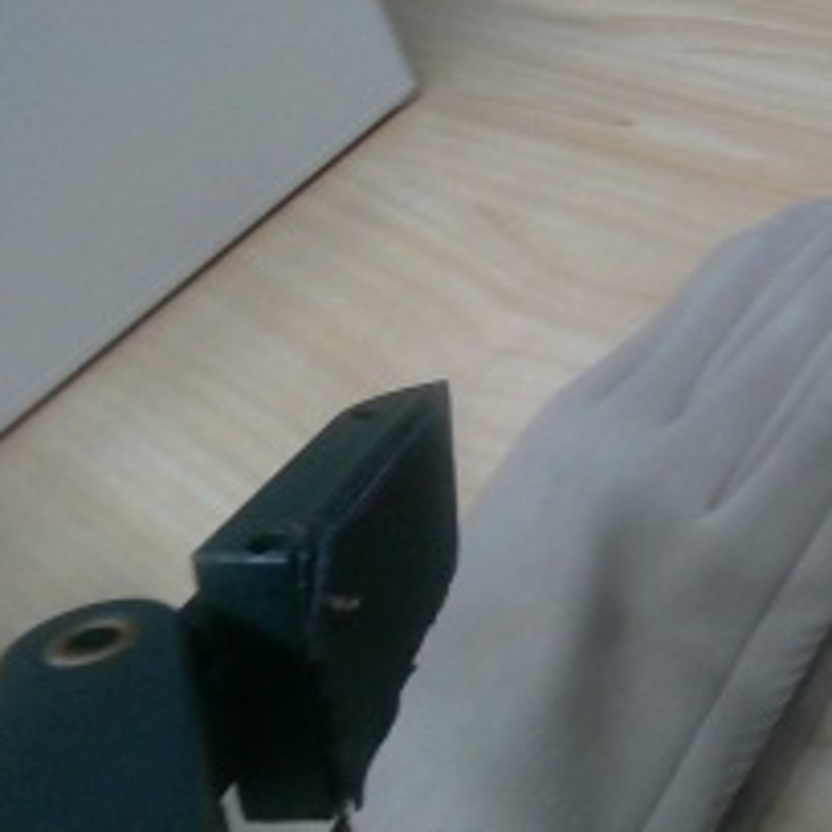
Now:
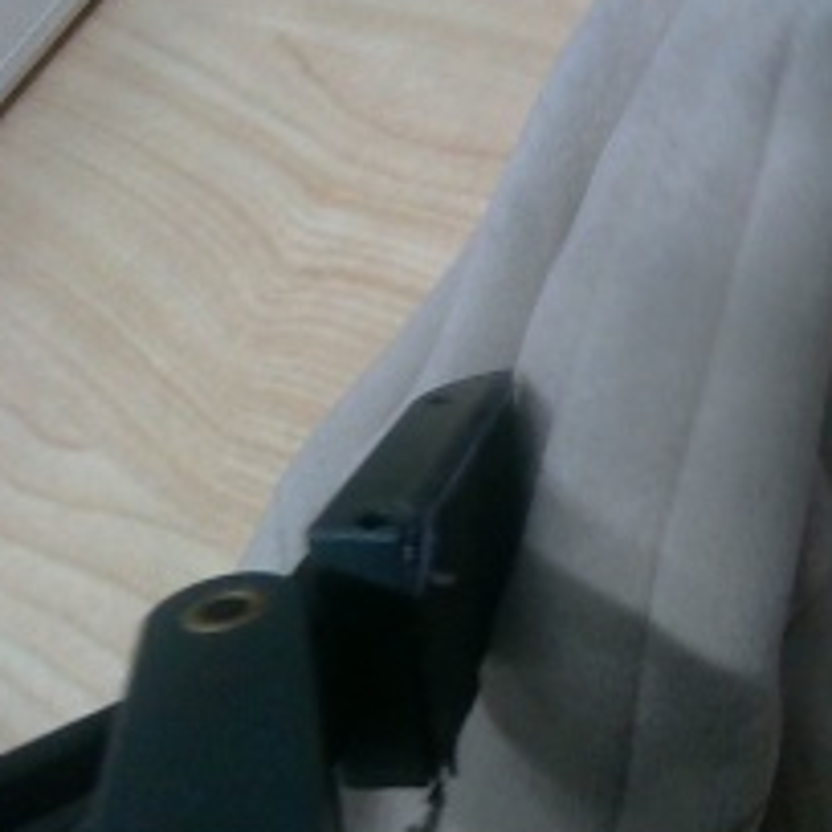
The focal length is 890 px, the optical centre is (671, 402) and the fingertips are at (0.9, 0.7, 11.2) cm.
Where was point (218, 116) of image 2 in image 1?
[433, 247]
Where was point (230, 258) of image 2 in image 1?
[446, 336]
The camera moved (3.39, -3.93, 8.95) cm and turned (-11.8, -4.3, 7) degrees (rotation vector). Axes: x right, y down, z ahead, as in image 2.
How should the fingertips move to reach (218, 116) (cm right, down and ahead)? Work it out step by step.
Match in image 1: (433, 247)
Lens distortion: small
With the camera's turn undone = (433, 247) rotated by (11.8, 4.3, -7) degrees = (463, 82)
Parallax in x = 463 - 218 = 245 px
Pixels from centre = 463 - 671 = -208 px
Depth = (focal length · move right - pixels from centre · move ahead) / parallax = (890 · 3.39 - (-208) · 8.95) / 245 = (3017.1 - (-1861.6)) / 245 = 4878.7 / 245 = 19.9 cm
Right of the camera = (x - centre x) · depth / focal length = (218 - 671) · 19.9 / 890 = -10.1 cm
Down from the camera = (y - centre y) · depth / focal length = (116 - 402) · 19.9 / 890 = -6.4 cm
From the fingertips = (right, down, depth) - fingertips = (-10.1, -6.4, 19.9) - (0.9, 0.7, 11.2) = (-11.0, -7.1, 8.7) cm
Between the fingers? no
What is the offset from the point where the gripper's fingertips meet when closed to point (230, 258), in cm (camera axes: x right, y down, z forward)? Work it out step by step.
Match in image 1: (446, 336)
Lens distortion: small
With the camera's turn undone = (446, 336) rotated by (11.8, 4.3, -7) degrees = (492, 174)
Parallax in x = 492 - 230 = 262 px
Pixels from centre = 492 - 671 = -179 px
Depth = (focal length · move right - pixels from centre · move ahead) / parallax = (890 · 3.39 - (-179) · 8.95) / 262 = (3017.1 - (-1602.05)) / 262 = 4619.15 / 262 = 17.6 cm
Right of the camera = (x - centre x) · depth / focal length = (230 - 671) · 17.6 / 890 = -8.7 cm
Down from the camera = (y - centre y) · depth / focal length = (258 - 402) · 17.6 / 890 = -2.8 cm
From the fingertips = (right, down, depth) - fingertips = (-8.7, -2.8, 17.6) - (0.9, 0.7, 11.2) = (-9.6, -3.5, 6.4) cm
Between the fingers? no
